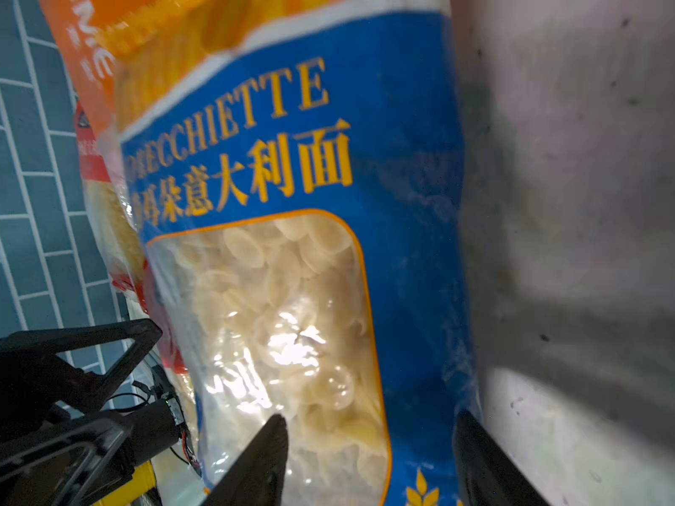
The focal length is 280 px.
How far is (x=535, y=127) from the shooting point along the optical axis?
8.6 centimetres

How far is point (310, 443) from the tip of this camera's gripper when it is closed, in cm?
2.0

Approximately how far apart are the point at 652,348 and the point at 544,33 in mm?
92

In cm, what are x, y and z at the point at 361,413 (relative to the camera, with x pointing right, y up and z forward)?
(0.8, -4.8, 8.9)

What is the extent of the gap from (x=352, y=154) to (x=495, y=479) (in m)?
0.078

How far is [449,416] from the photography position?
0.268 ft

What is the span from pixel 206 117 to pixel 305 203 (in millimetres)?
47

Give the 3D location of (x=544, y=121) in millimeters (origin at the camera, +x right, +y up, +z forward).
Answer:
(64, 38, 84)

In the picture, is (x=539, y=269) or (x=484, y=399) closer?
(x=539, y=269)

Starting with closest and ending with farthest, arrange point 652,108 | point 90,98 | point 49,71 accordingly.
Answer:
point 652,108 < point 90,98 < point 49,71

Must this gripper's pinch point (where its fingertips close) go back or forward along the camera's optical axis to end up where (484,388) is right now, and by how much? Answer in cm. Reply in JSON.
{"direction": "forward", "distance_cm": 1.8}

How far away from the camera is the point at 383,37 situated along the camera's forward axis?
0.240 feet

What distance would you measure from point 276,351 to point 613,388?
4.33 inches

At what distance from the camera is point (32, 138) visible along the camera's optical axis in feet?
1.687

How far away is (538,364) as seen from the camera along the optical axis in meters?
0.095

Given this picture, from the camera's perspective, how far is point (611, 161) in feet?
0.244

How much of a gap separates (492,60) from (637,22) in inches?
1.37

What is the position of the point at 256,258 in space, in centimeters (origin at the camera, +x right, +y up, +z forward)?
(-2.7, -0.2, 9.9)

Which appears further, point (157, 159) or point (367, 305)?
point (157, 159)

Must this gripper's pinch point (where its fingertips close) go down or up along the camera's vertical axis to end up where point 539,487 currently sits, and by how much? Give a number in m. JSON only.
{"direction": "down", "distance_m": 0.032}

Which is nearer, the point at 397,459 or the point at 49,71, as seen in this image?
the point at 397,459

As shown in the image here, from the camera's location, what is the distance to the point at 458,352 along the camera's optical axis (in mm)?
84

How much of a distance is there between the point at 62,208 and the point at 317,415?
0.661 m

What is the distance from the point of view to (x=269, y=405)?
0.351 ft

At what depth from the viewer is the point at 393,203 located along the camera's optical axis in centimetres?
7.8

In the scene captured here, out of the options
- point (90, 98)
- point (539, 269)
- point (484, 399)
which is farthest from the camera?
point (90, 98)

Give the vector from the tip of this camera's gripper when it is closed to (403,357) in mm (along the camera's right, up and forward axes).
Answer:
(11, 25, -10)
